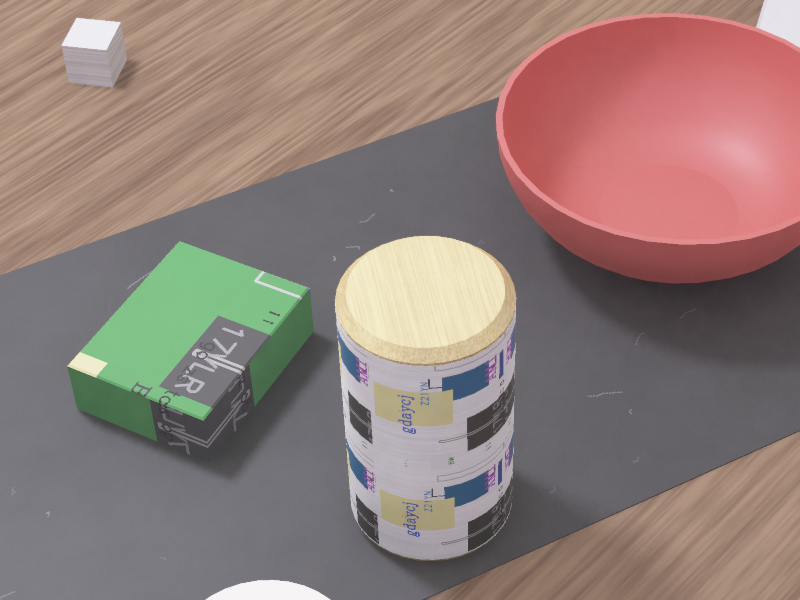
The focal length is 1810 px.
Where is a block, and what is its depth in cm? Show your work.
Position in the image: (94, 52)
Opposite edges: (90, 84), (97, 20)
Size in the image = √((97 − 90)² + (84 − 20)²) = 64 px
True size ≈ 3.3 cm
Distance from the camera = focal length × true size / size in the image = 1810 × 3.3 / 64 = 93.3 cm
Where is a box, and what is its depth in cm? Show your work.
Position in the image: (192, 350)
Opposite edges: (127, 428), (253, 268)
Size in the image = √((253 − 127)² + (428 − 268)²) = 204 px
True size ≈ 9.1 cm
Distance from the camera = focal length × true size / size in the image = 1810 × 9.1 / 204 = 80.7 cm
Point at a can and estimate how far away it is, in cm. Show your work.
Position in the image: (428, 395)
Opposite edges: (343, 398), (513, 398)
Size in the image = 513 − 343 = 170 px
True size ≈ 6.4 cm
Distance from the camera = focal length × true size / size in the image = 1810 × 6.4 / 170 = 68.1 cm
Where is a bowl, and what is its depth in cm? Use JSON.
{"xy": [659, 145], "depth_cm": 89.0}
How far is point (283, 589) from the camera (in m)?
0.691
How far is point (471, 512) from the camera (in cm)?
70.2
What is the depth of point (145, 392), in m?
0.753
